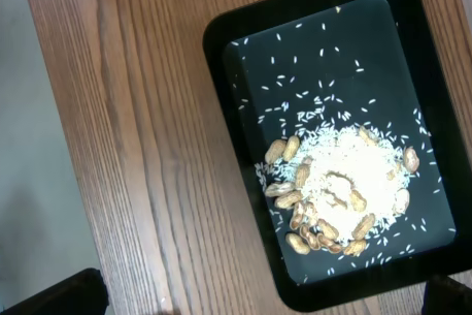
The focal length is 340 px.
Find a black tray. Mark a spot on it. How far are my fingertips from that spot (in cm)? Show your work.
Where the fingertips would meet: pixel (262, 288), depth ≈ 9.5 cm
Black tray: pixel (378, 30), depth ≈ 31.7 cm
Forward = object depth - fingertip depth = 31.7 - 9.5 = 22.2 cm
Right of the fingertips ≈ 10.8 cm
Down from the fingertips ≈ -16.6 cm
Total distance = √(forward² + right² + down²) = √(22.2² + 10.8² + (-16.6)²) = 29.7 cm
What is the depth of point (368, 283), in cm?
31.6
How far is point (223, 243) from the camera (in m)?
0.335
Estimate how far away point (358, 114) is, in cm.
31.9
